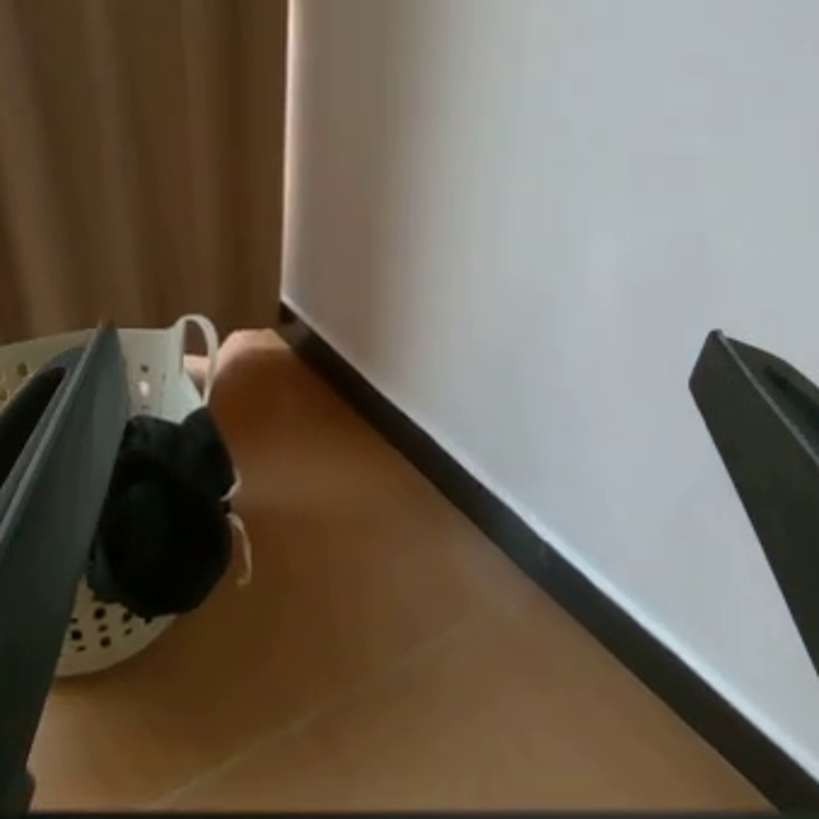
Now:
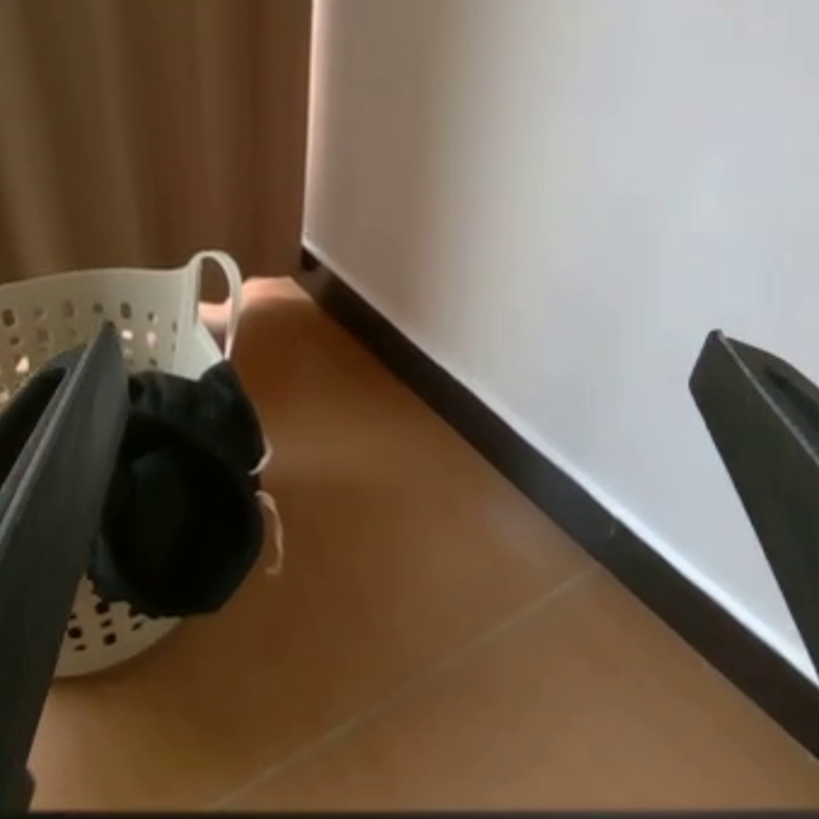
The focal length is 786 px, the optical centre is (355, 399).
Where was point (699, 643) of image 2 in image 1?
[616, 649]
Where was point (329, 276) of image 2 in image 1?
[304, 328]
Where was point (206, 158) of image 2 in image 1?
[194, 225]
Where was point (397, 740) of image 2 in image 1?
[350, 729]
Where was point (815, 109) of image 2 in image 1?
[673, 206]
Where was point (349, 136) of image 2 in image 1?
[319, 206]
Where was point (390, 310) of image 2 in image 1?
[357, 358]
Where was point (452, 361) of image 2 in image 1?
[410, 403]
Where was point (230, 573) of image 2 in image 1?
[204, 580]
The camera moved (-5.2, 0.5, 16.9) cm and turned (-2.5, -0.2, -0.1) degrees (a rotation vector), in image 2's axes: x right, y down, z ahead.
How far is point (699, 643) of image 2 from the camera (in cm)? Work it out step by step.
Match in image 1: (616, 649)
Lens distortion: small
With the camera's turn undone = (616, 649) rotated by (2.5, 0.2, 0.1) degrees = (615, 612)
Shift in x = 615 - 699 = -84 px
Pixels from centre = 615 - 355 = 260 px
Depth = (focal length * move right - pixels from centre * move ahead) / shift = (786 * (-5.2) - 260 * 16.9) / (-84) = (-4087.2 - 4394) / (-84) = -8481.2 / (-84) = 101.0 cm
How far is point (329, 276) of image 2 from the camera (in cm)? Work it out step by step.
Match in image 1: (304, 328)
Lens distortion: small
With the camera's turn undone = (304, 328) rotated by (2.5, 0.2, 0.1) degrees = (307, 293)
Shift in x = 307 - 329 = -22 px
Pixels from centre = 307 - 355 = -48 px
Depth = (focal length * move right - pixels from centre * move ahead) / shift = (786 * (-5.2) - (-48) * 16.9) / (-22) = (-4087.2 - (-811.2)) / (-22) = -3276 / (-22) = 148.9 cm
